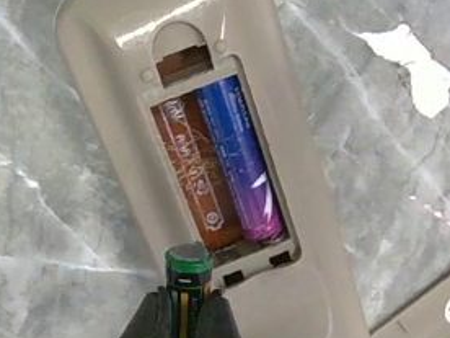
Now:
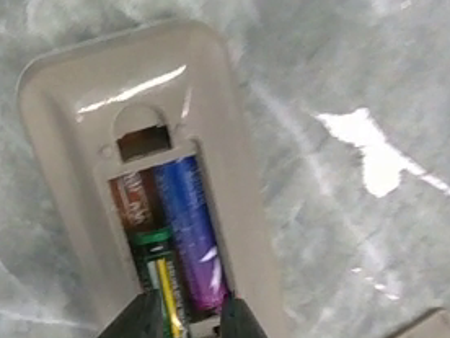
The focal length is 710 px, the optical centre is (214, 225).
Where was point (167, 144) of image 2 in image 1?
[207, 64]
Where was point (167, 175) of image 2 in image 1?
[210, 98]
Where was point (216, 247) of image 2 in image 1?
[265, 172]
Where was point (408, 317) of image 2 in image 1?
out of view
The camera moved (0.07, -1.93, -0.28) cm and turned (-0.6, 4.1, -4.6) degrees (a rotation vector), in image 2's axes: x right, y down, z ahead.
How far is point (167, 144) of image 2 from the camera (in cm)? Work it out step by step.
Same point in image 1: (207, 64)
Lens distortion: small
Without the rotation = (207, 64) rotated by (0.6, -4.1, 4.6) degrees = (169, 54)
Shift in y = 54 - 144 = -90 px
Pixels from centre = 54 - 225 = -171 px
Depth = (focal length * move down - pixels from centre * move ahead) / shift = (710 * (-1.93) - (-171) * (-0.28)) / (-90) = (-1370.3 - 47.88) / (-90) = -1418.18 / (-90) = 15.8 cm
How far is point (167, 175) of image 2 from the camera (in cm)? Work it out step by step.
Same point in image 1: (210, 98)
Lens distortion: small
Without the rotation = (210, 98) rotated by (0.6, -4.1, 4.6) degrees = (170, 88)
Shift in y = 88 - 175 = -87 px
Pixels from centre = 88 - 225 = -137 px
Depth = (focal length * move down - pixels from centre * move ahead) / shift = (710 * (-1.93) - (-137) * (-0.28)) / (-87) = (-1370.3 - 38.36) / (-87) = -1408.66 / (-87) = 16.2 cm
